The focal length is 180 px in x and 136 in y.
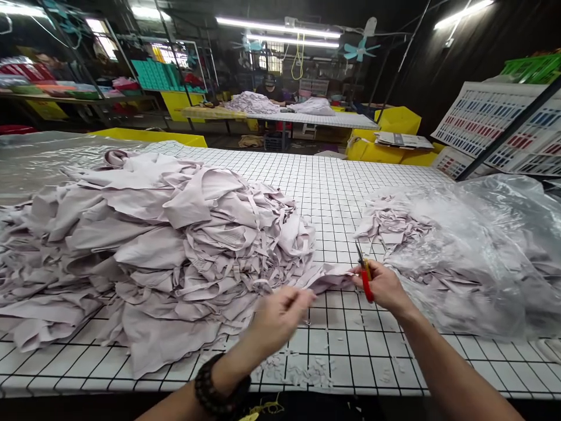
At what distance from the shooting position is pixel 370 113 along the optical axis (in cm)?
274.1

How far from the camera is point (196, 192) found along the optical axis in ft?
1.222

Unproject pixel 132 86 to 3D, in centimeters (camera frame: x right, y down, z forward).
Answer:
(-180.3, -204.1, 255.2)

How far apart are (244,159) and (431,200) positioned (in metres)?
0.946

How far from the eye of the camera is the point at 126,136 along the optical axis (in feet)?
5.218

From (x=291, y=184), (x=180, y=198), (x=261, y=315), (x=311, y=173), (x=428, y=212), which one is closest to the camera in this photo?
(x=261, y=315)

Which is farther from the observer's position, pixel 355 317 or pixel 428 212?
pixel 428 212

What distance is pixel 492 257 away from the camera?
0.313m

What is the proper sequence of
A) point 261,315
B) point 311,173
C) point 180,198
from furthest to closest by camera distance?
point 311,173, point 180,198, point 261,315

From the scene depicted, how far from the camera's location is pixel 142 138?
153.8cm

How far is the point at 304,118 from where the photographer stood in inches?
91.82

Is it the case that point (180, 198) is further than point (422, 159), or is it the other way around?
point (422, 159)

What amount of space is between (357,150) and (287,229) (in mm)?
1651

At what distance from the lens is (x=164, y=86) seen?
12.658ft

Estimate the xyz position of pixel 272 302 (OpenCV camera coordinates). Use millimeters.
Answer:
(-11, 180, 274)

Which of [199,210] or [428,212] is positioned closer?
[199,210]

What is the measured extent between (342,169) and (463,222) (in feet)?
2.278

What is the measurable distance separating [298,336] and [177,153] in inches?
48.74

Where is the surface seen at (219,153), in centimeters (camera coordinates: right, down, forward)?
(-35.1, -44.5, 114.3)

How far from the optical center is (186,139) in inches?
56.20

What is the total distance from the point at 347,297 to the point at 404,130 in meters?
2.341

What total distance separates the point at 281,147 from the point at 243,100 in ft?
2.703

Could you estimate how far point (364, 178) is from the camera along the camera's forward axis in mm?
942
